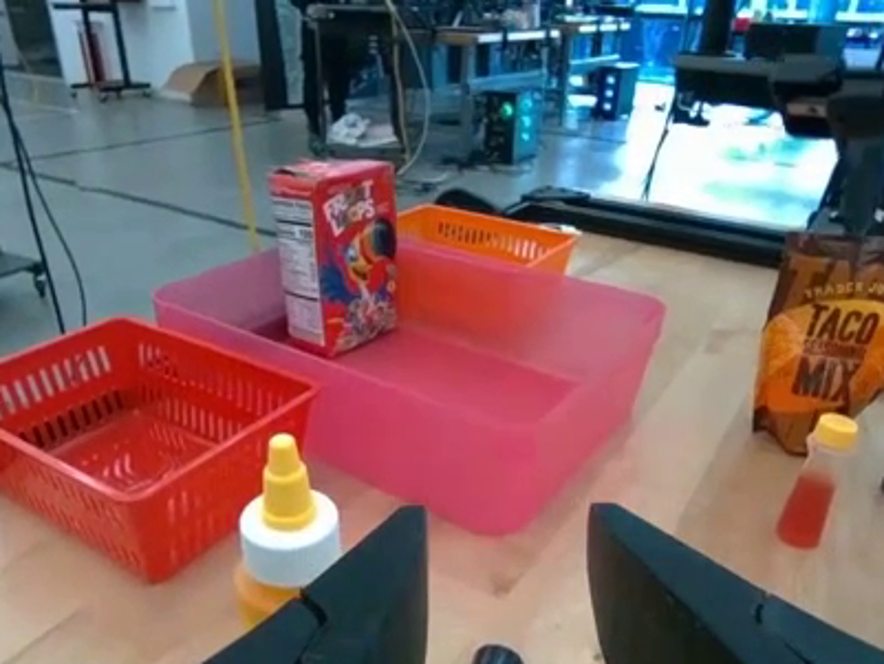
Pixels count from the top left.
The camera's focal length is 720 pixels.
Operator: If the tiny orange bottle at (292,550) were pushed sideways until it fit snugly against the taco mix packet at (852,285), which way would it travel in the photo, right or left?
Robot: Right.
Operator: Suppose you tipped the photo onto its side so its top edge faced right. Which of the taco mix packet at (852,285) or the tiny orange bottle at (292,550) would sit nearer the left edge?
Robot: The tiny orange bottle.
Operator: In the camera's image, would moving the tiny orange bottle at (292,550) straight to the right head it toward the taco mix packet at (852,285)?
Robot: Yes.
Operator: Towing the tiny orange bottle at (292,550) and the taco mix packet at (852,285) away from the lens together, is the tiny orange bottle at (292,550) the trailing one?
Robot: Yes.
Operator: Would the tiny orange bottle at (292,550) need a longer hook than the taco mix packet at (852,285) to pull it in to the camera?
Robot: No.
